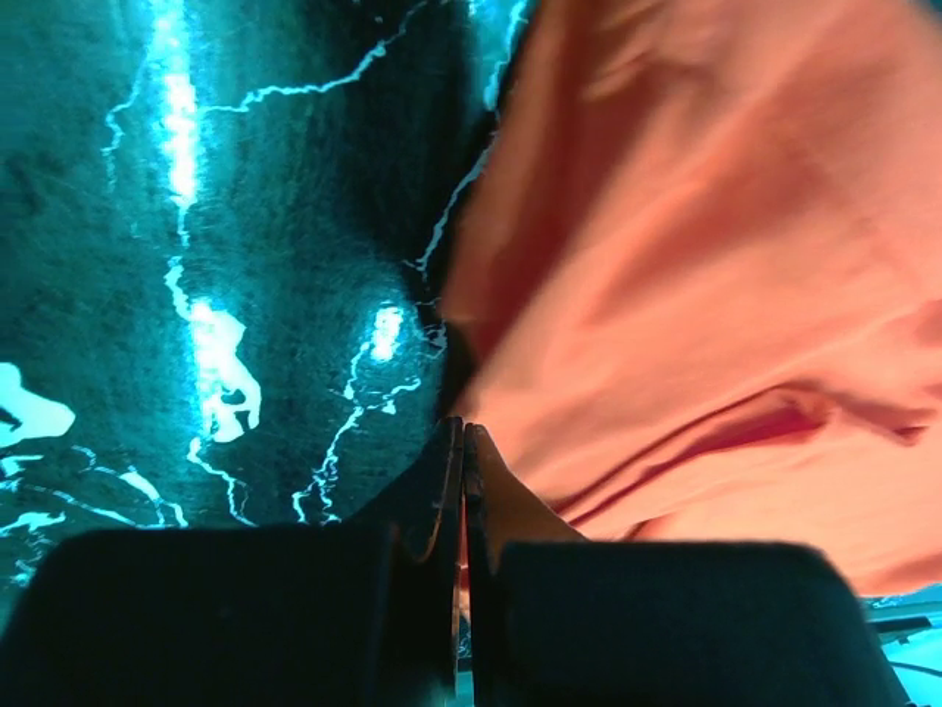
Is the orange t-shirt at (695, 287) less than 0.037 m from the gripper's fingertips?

No

